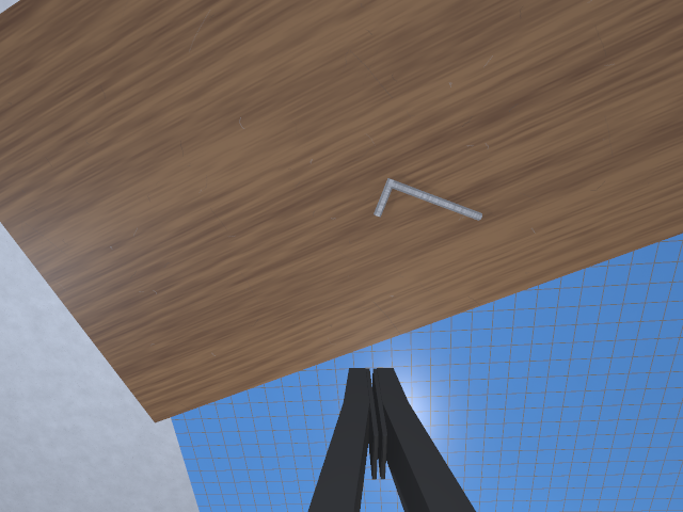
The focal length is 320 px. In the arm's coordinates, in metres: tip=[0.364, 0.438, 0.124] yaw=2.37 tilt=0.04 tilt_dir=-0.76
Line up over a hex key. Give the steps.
Hex key: pixel (423, 196)
Where the gripper would land: (362, 266)
Offset right in the image: about 0.037 m
Offset up in the image: about 0.050 m
Image right, in the arm's axes = (cos(yaw), sin(yaw)) = (cos(2.37), sin(2.37)) = (-0.717, 0.697)
Image up, in the arm's axes = (-sin(yaw), cos(yaw)) = (-0.697, -0.717)
Move = offset right * image right + offset up * image up = 0.037 * (-0.717, 0.697) + 0.050 * (-0.697, -0.717) = (-0.061, -0.010) m
New position = tip + move = (0.364, 0.438) + (-0.061, -0.010) = (0.303, 0.428) m
Distance to move = sqrt((-0.061)^2 + (-0.010)^2) = 0.062 m
Lined up already (within 0.02 m)? 0.062 >= 0.02, so no
